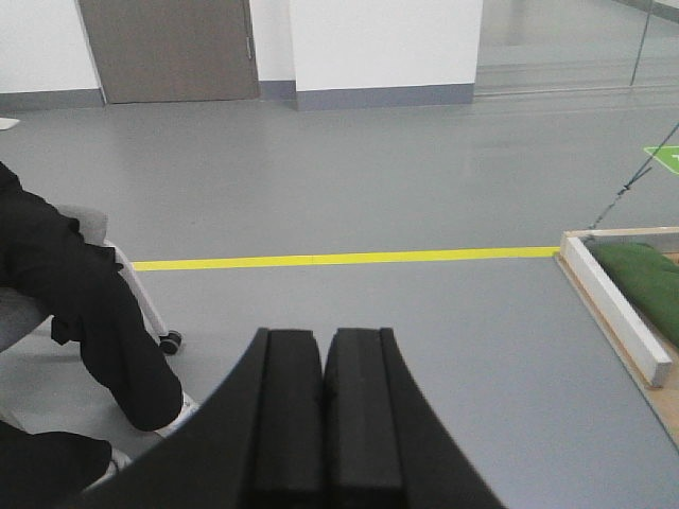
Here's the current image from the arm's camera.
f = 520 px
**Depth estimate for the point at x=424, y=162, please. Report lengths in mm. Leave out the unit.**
2276

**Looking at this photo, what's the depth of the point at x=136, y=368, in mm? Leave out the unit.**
946

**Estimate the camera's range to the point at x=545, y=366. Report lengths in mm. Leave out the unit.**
1277

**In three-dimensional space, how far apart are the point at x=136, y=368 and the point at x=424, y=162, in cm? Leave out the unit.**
163.0

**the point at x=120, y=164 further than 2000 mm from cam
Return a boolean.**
true

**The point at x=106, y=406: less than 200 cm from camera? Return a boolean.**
true

